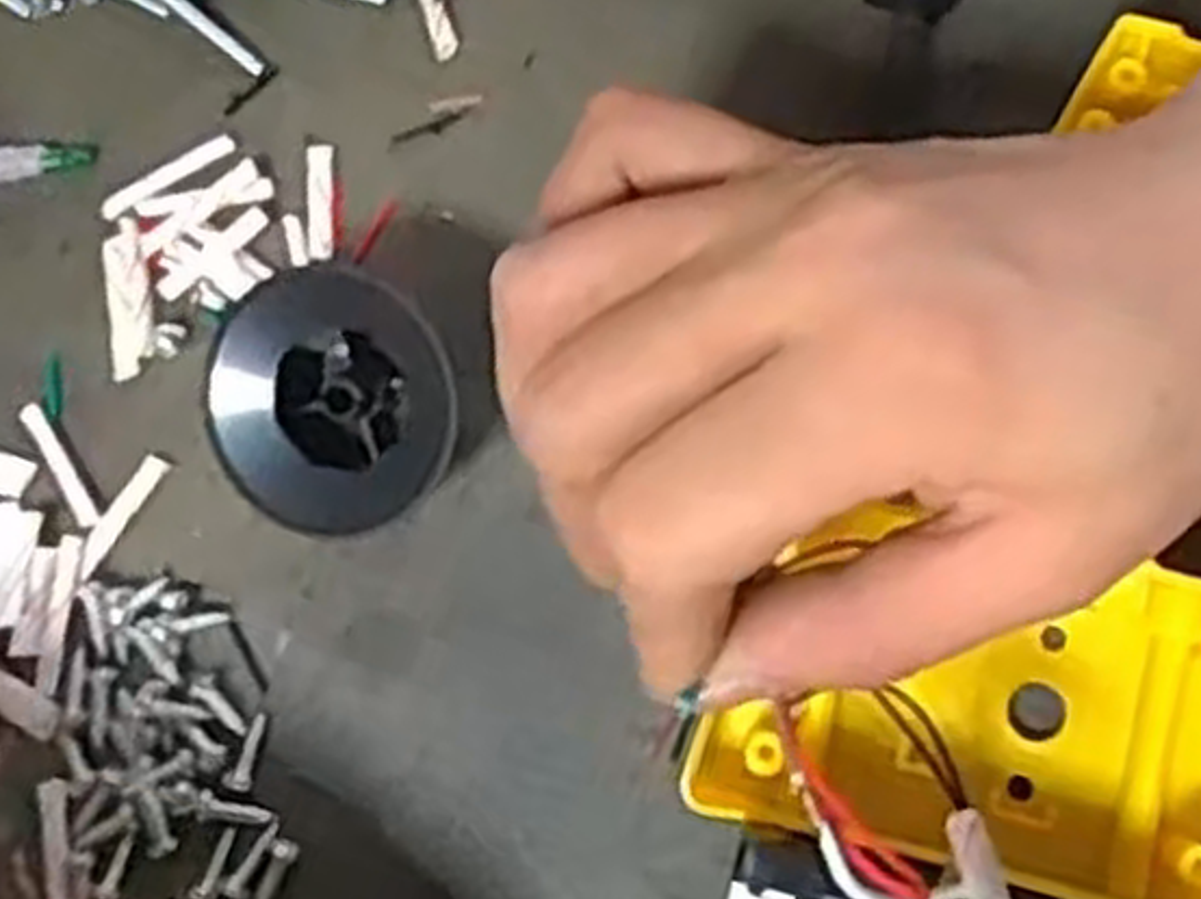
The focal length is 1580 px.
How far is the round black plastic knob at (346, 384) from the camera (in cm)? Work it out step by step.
Endpoints: (331, 260), (331, 540)
Real span ≈ 5.2 cm
Span in the image = 540 - 260 = 280 px
Distance = focal length * real span / span in the image = 1580 * 5.2 / 280 = 29.3 cm
